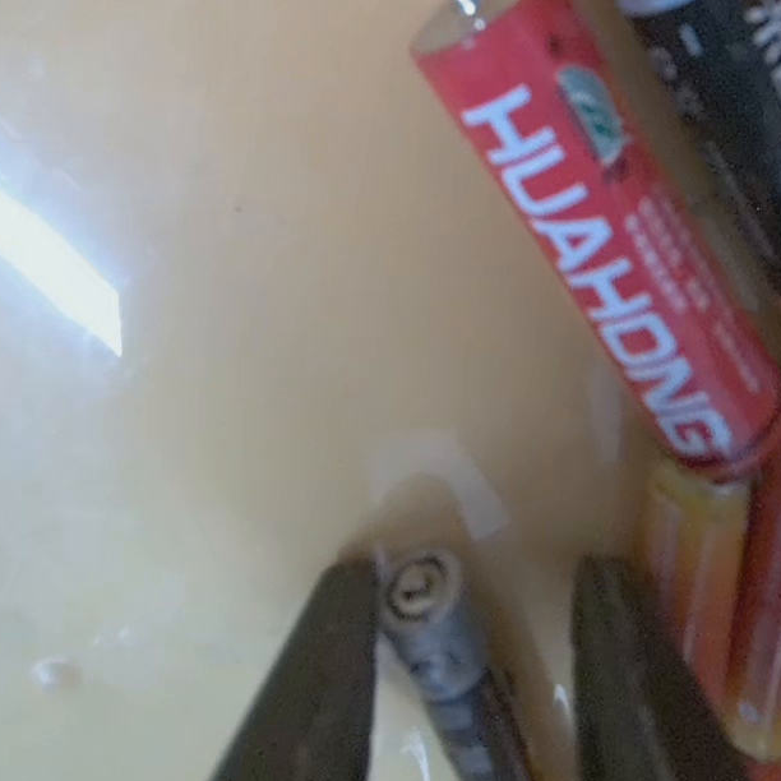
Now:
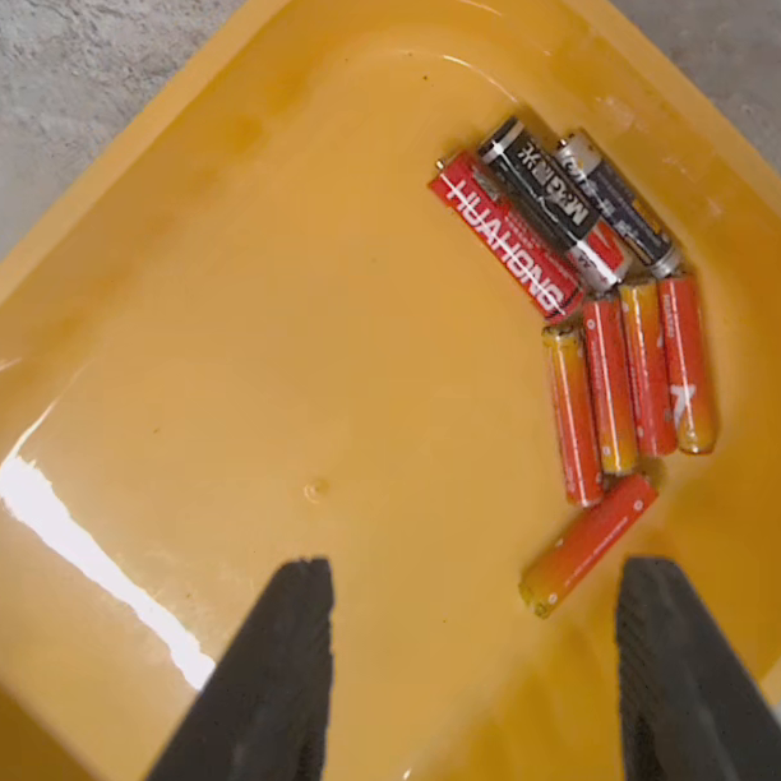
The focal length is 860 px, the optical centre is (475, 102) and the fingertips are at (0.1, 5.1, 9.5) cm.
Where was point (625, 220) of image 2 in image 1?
out of view
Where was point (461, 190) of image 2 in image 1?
[511, 114]
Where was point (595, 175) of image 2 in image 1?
out of view
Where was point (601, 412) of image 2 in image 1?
[758, 642]
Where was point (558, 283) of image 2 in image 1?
[728, 404]
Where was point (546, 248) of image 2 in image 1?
[732, 305]
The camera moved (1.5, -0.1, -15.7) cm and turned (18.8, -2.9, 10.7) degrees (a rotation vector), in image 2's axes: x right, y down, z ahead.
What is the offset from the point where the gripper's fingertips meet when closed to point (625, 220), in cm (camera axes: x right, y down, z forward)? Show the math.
In image 1: out of view, so can't triangulate
Depth by eye ≈ 22.8 cm
Right of the camera ≈ 4.0 cm
Down from the camera ≈ 2.9 cm
Offset = (right, down, depth) − fingertips = (4.0, 2.9, 22.8) − (0.1, 5.1, 9.5) = (3.9, -2.2, 13.3) cm
Would the fingertips close on that exact spot? no
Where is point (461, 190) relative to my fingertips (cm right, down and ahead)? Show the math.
In image 1: (511, 114)
Lens distortion: small
With the camera's turn undone = (511, 114) rotated by (-18.8, 2.9, -10.7) degrees = (588, 395)
Parallax in y = 395 − 190 = 205 px
Pixels from centre = 395 − 102 = 293 px
Depth = (focal length × move down − pixels from centre × move ahead) / parallax = (860 × (-0.1) − 293 × (-15.7)) / 205 = (-86 − (-4600.1)) / 205 = 4514.1 / 205 = 22.0 cm
Right of the camera ≈ -0.4 cm
Down from the camera ≈ 2.1 cm
Offset = (right, down, depth) − fingertips = (-0.4, 2.1, 22.0) − (0.1, 5.1, 9.5) = (-0.5, -3.0, 12.5) cm
Would the fingertips close on that exact spot? no
